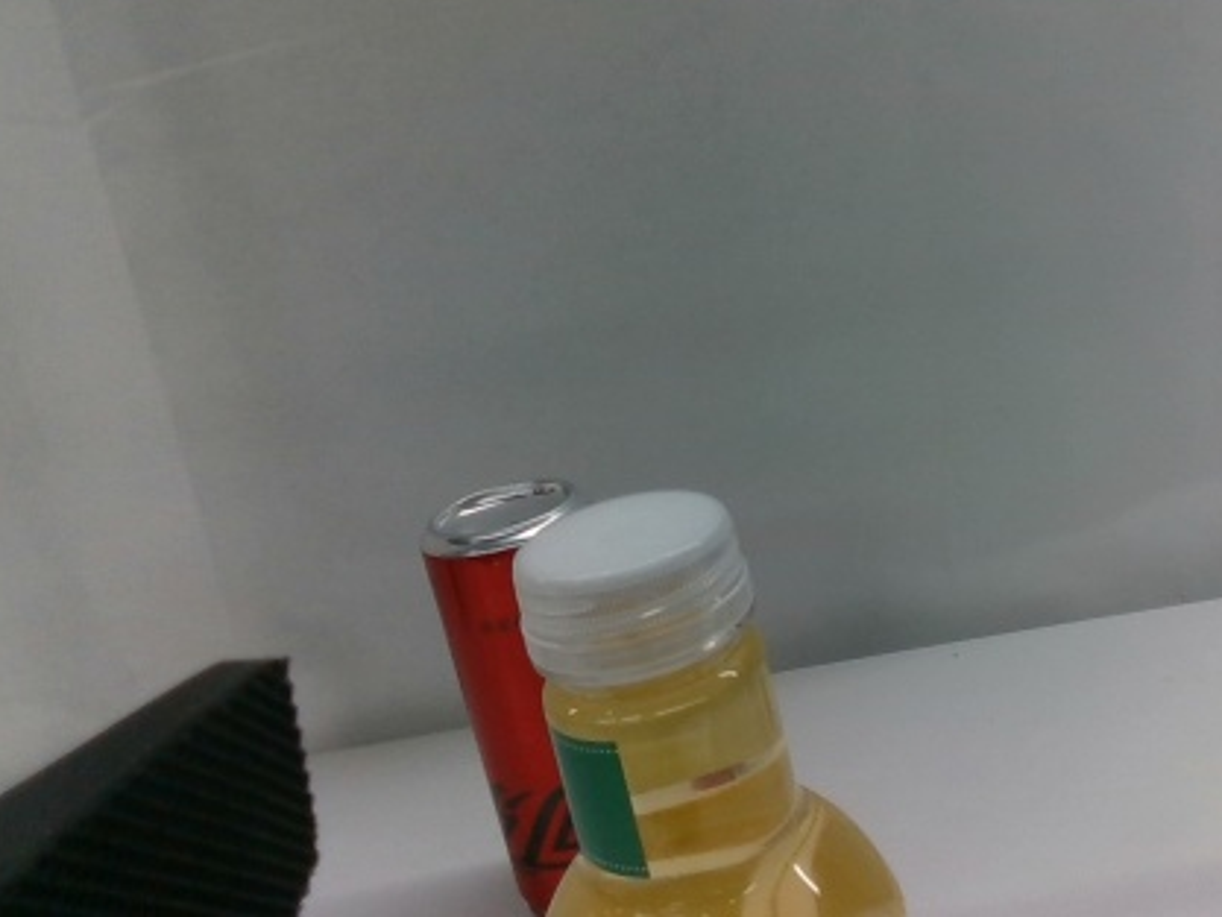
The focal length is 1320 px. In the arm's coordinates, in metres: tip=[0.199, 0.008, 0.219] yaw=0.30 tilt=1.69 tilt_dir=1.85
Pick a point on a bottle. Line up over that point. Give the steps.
Bottle: at (710, 842)
Going straight down, the gripper lands: below the picture
Error right in the picture ~ -0.034 m
Error up in the picture ~ 0.088 m
Picture right, in the arm's axes = (cos(yaw), sin(yaw)) = (cos(0.30), sin(0.30)) = (0.955, 0.296)
Picture up, in the arm's axes = (-sin(yaw), cos(yaw)) = (-0.296, 0.955)
Move = error right * picture right + error up * picture up = -0.034 * (0.955, 0.296) + 0.088 * (-0.296, 0.955) = (-0.059, 0.074) m
Goal = tip + move = (0.199, 0.008) + (-0.059, 0.074) = (0.140, 0.082) m
Distance to move = sqrt((-0.059)**2 + 0.074**2) = 0.095 m
Lined up before the move (within 0.02 m)? 0.095 >= 0.02, so no
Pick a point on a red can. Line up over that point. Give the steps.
Red can: at (502, 517)
Going straight down, the gripper lands: below the picture
Error right in the picture ~ -0.121 m
Error up in the picture ~ 0.310 m
Picture right, in the arm's axes = (cos(yaw), sin(yaw)) = (cos(0.30), sin(0.30)) = (0.955, 0.296)
Picture up, in the arm's axes = (-sin(yaw), cos(yaw)) = (-0.296, 0.955)
Move = error right * picture right + error up * picture up = -0.121 * (0.955, 0.296) + 0.310 * (-0.296, 0.955) = (-0.207, 0.260) m
Goal = tip + move = (0.199, 0.008) + (-0.207, 0.260) = (-0.008, 0.268) m
Distance to move = sqrt((-0.207)**2 + 0.260**2) = 0.332 m
Lined up before the move (within 0.02 m)? 0.332 >= 0.02, so no
